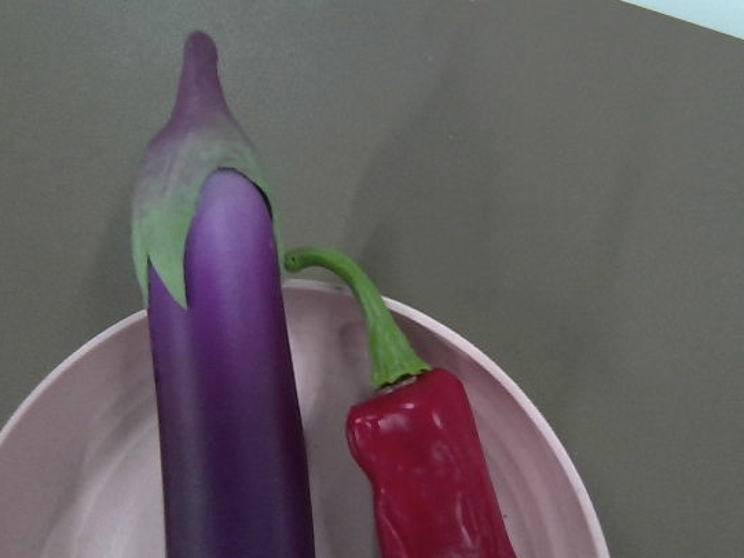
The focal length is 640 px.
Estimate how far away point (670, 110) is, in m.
0.22
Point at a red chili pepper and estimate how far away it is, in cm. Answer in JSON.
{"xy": [414, 440], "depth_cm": 16.8}
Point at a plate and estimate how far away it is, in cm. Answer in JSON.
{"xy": [74, 536], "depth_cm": 20.9}
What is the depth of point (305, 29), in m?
0.24
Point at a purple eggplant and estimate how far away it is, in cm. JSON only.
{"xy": [239, 539], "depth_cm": 16.0}
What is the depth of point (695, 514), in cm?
19.5
